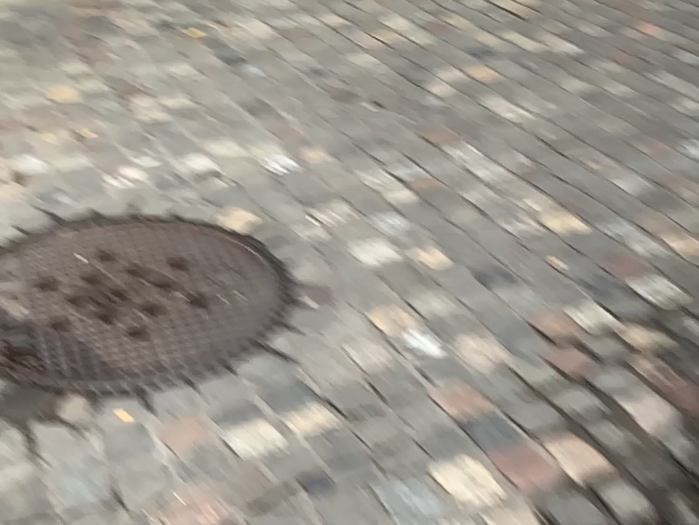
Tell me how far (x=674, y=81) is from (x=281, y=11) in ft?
4.78

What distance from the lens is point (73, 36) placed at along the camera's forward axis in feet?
12.7

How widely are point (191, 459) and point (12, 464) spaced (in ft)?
1.01

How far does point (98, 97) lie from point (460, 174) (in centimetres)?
120

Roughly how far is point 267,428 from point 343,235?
0.77m

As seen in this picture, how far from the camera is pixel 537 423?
6.75ft

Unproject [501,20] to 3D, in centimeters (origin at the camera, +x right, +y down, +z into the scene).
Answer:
(57, -91, 410)

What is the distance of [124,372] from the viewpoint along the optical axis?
83.8 inches

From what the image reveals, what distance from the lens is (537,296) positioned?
2.44m

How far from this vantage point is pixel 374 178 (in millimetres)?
2918

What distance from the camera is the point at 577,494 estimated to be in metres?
1.90

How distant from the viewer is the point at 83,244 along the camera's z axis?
2576mm

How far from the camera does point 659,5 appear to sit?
4.32m

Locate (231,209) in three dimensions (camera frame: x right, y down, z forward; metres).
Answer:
(-0.30, -0.14, 2.76)

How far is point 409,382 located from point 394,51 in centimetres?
190

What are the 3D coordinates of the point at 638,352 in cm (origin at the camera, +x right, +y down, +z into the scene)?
(59, 18, 226)

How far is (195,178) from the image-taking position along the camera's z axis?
290cm
